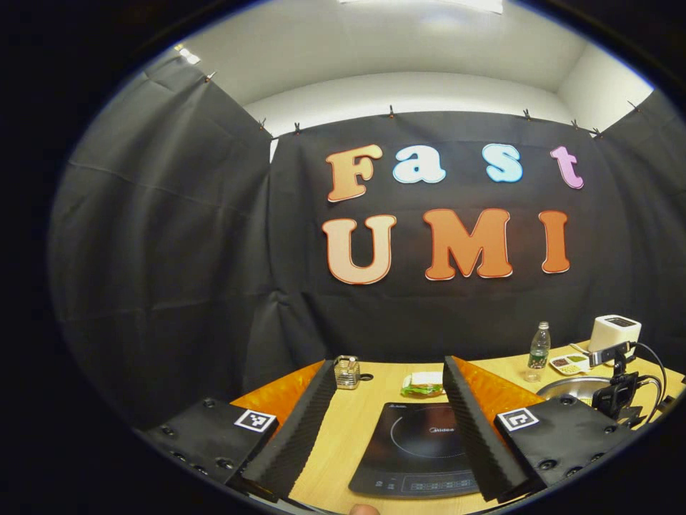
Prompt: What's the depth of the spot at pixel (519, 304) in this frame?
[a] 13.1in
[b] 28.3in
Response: b

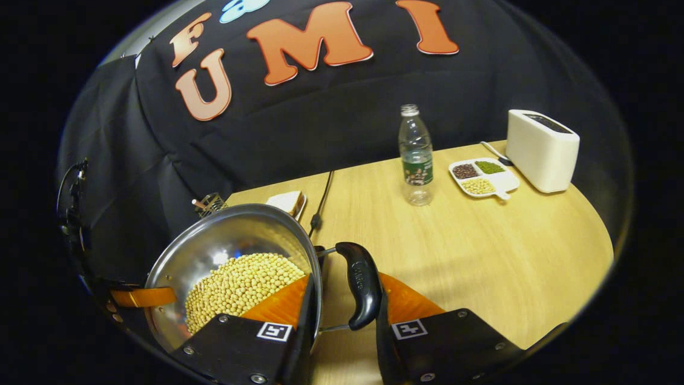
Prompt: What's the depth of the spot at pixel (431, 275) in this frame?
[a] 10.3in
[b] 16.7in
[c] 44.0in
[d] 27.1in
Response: a

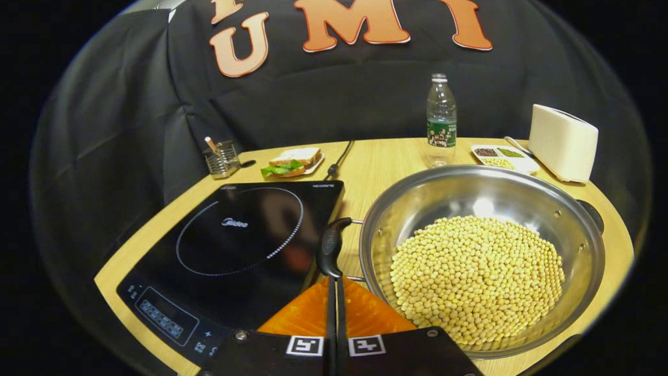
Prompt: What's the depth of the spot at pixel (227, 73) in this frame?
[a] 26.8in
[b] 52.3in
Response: a

